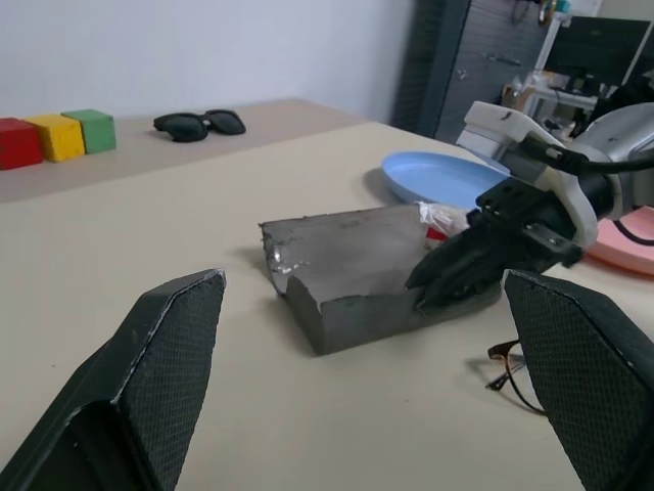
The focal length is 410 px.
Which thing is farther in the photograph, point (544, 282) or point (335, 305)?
point (335, 305)

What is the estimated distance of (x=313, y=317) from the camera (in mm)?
253

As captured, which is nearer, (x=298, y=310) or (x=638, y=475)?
(x=638, y=475)

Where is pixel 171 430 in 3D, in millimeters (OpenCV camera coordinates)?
(-27, 32, 69)

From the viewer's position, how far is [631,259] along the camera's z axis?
0.395 metres

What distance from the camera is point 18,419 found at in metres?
0.186

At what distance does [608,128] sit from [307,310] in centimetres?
23.6

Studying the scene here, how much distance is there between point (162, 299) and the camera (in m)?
0.075

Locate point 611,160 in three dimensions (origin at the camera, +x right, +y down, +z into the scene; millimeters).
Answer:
(180, -55, 250)

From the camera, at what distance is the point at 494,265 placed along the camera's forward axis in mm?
256

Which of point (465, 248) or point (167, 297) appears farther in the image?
point (465, 248)

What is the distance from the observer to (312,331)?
0.256 meters

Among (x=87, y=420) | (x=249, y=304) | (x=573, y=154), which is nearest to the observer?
(x=87, y=420)

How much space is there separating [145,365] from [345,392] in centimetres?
18.0

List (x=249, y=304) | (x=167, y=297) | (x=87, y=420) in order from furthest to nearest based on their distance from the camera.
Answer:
(x=249, y=304), (x=167, y=297), (x=87, y=420)

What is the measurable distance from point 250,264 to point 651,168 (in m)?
0.269

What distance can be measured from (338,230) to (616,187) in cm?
19.6

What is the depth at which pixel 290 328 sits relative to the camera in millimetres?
265

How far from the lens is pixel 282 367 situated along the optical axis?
235mm

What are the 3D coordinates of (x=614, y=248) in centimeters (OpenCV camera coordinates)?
(29.0, 0.0, 39.9)

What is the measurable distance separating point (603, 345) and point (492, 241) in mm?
199

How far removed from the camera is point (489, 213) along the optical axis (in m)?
0.253

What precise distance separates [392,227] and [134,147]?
1.177 feet
